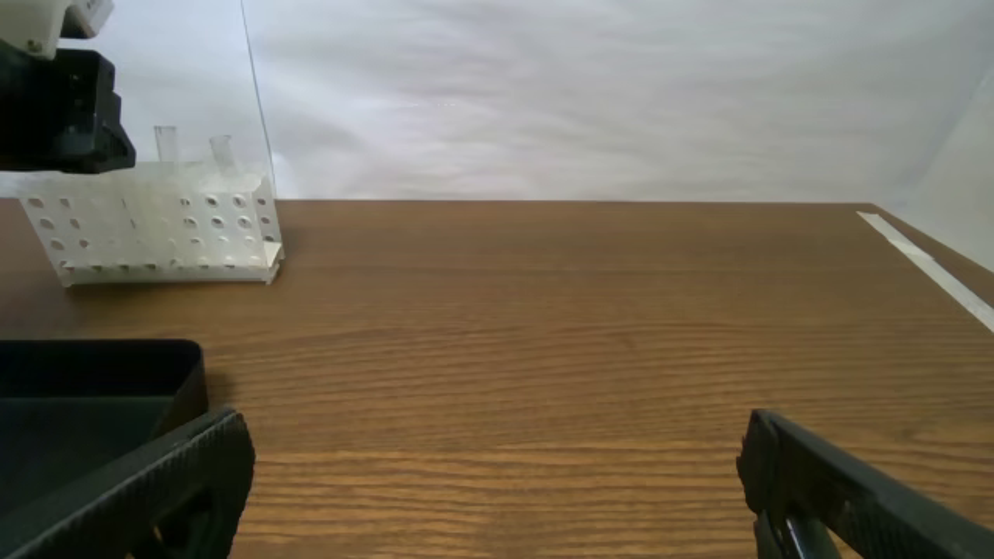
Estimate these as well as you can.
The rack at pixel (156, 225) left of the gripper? yes
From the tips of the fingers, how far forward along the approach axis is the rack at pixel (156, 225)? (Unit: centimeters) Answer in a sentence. The forward offset of the rack at pixel (156, 225) from the gripper's fingertips along the approach axis is 29.0 centimeters.
